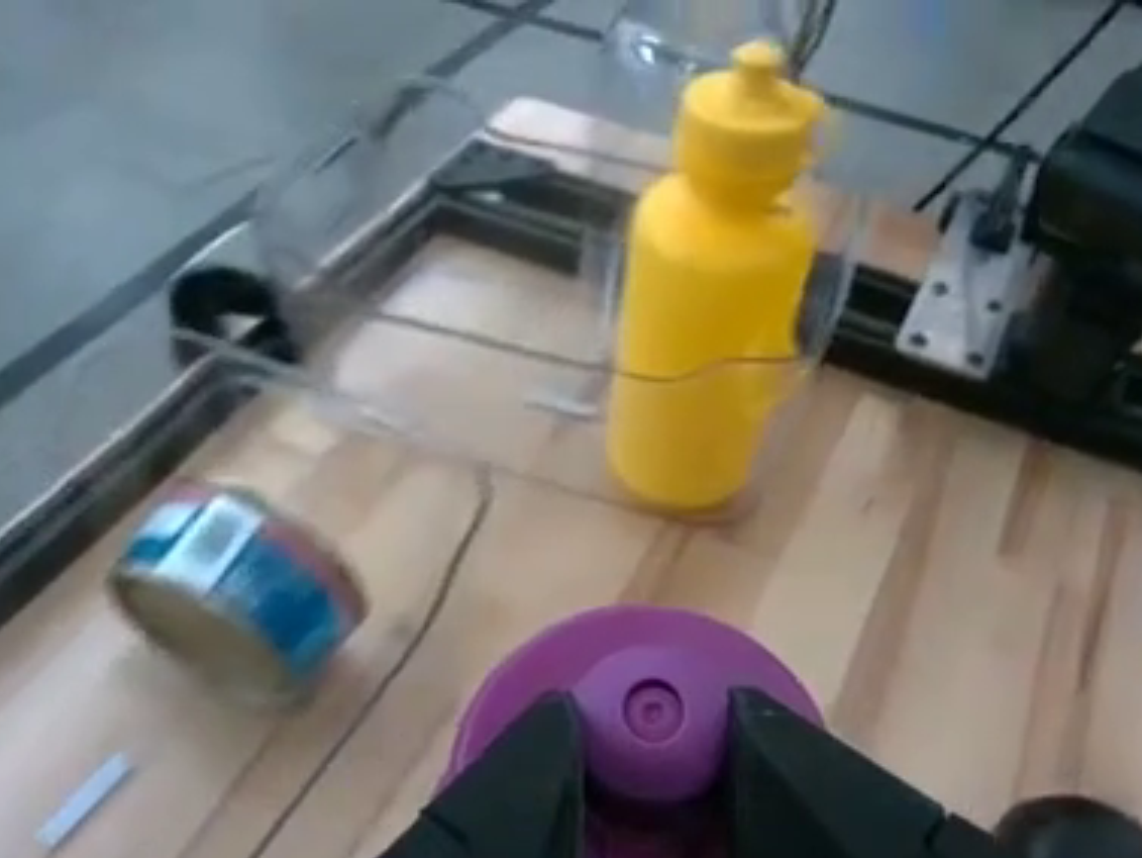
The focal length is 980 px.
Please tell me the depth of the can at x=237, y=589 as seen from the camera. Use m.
around 0.321 m
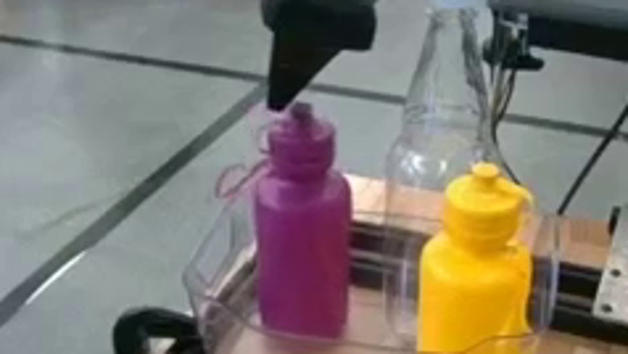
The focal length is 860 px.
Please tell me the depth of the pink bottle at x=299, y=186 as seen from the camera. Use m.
around 0.611 m
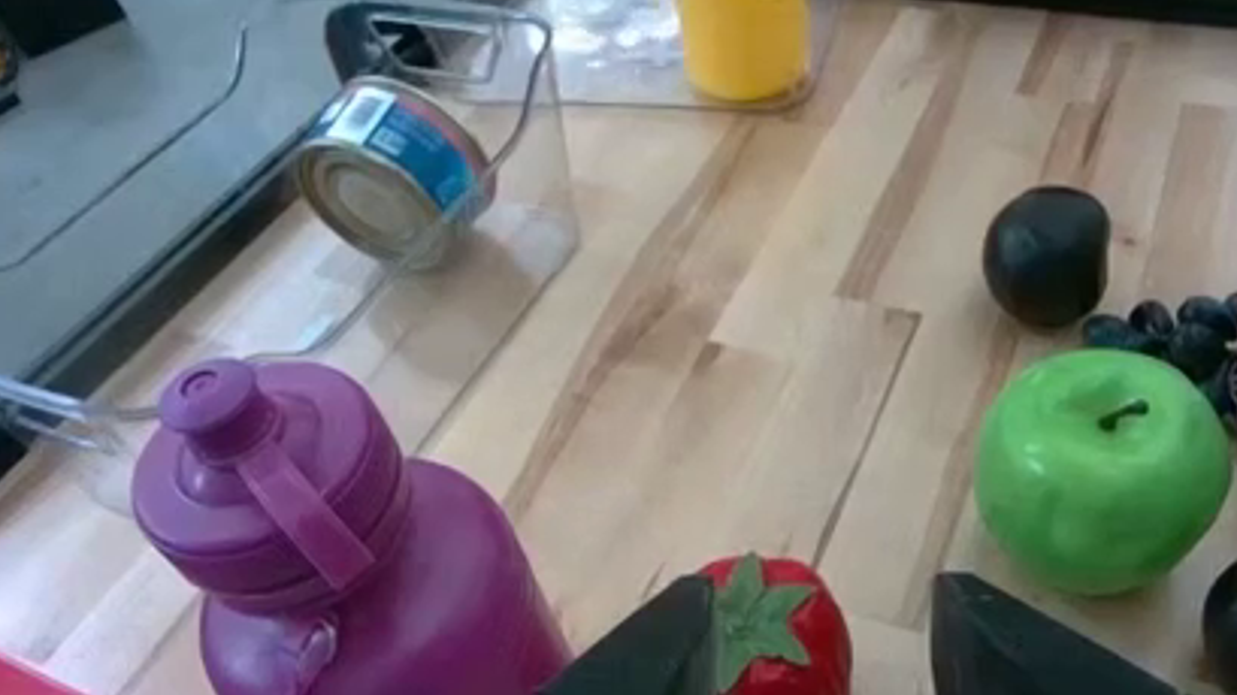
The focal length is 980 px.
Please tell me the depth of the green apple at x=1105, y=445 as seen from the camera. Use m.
around 0.300 m
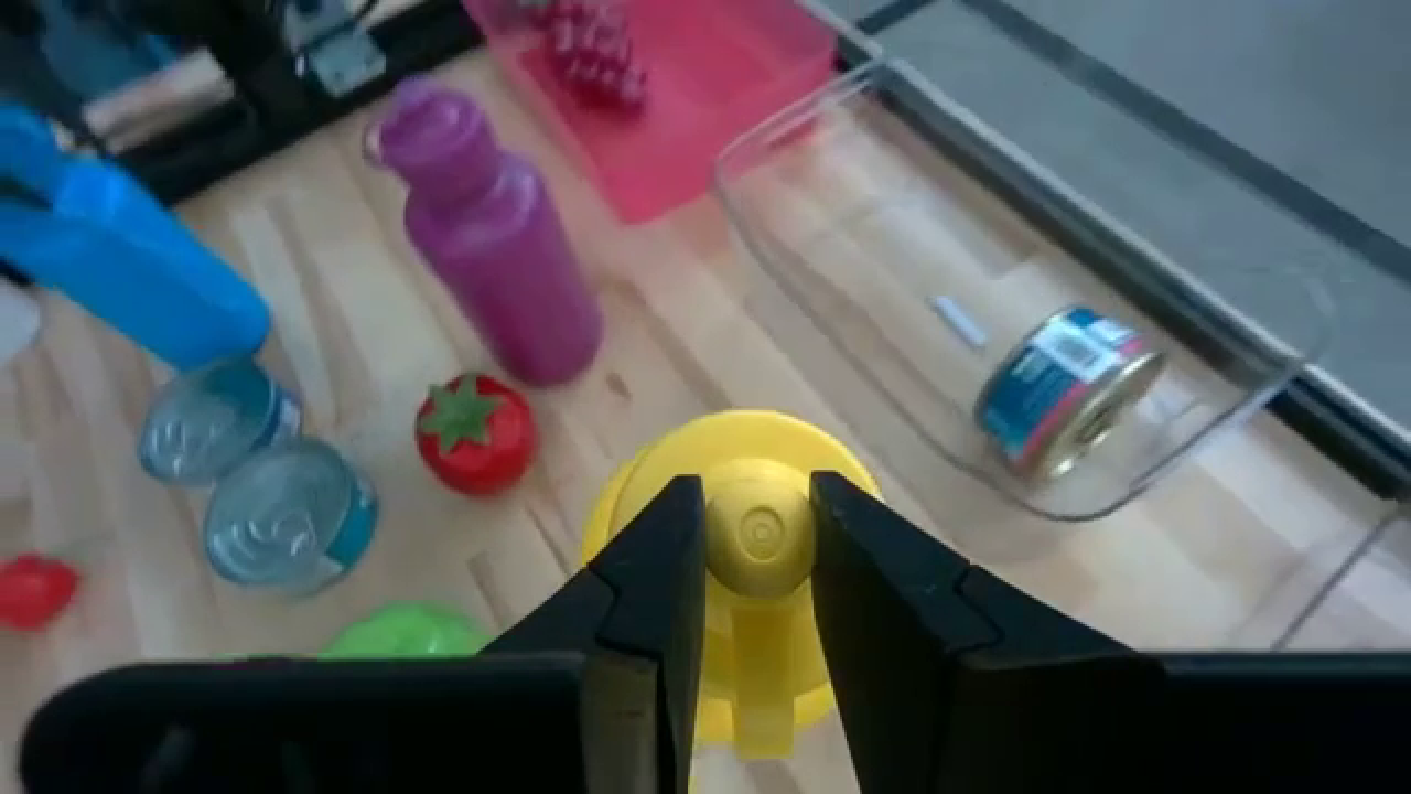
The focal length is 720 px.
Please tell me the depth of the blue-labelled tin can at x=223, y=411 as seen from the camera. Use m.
around 0.435 m
